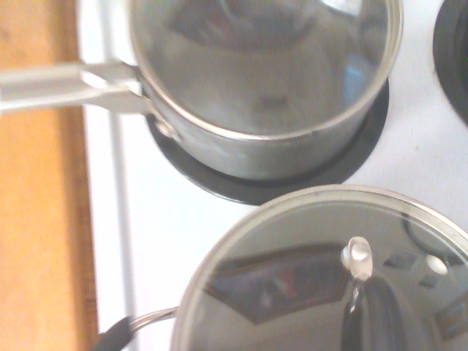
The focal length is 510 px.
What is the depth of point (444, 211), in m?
0.392
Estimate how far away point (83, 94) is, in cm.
31.7
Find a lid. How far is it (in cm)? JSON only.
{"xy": [257, 67], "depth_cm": 33.4}
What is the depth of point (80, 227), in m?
0.377
